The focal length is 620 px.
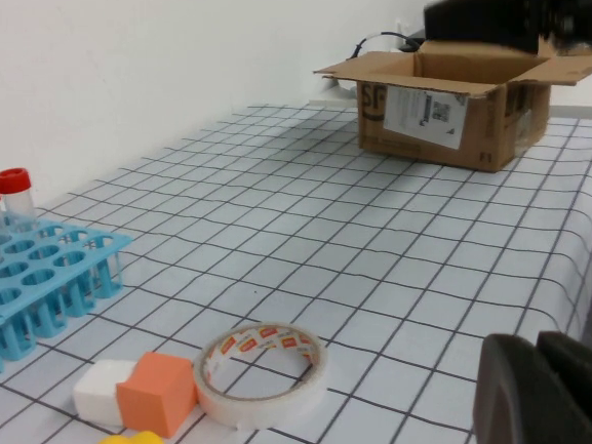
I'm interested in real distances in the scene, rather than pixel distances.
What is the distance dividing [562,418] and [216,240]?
22.76 inches

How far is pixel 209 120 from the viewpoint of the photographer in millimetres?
1104

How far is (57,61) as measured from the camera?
31.68 inches

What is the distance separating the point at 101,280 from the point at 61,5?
1.409ft

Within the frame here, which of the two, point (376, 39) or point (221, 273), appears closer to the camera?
point (221, 273)

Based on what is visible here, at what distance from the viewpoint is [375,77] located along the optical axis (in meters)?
0.789

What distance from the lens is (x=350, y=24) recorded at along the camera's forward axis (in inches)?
61.34

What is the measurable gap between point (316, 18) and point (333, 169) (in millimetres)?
694

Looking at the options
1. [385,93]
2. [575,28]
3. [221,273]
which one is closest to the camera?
[575,28]

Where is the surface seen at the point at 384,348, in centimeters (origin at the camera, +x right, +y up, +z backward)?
(6.4, -9.1, -45.4)

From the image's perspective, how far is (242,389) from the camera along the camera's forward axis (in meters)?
0.425

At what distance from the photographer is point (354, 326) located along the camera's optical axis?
0.483 m

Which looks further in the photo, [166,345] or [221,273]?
[221,273]

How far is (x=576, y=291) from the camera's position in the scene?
53.6 centimetres

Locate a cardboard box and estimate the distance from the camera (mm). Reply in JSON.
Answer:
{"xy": [448, 107], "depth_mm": 745}

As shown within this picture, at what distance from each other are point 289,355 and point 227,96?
768mm

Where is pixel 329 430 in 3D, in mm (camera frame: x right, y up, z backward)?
(21, -127, -383)

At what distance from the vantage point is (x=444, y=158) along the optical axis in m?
0.782
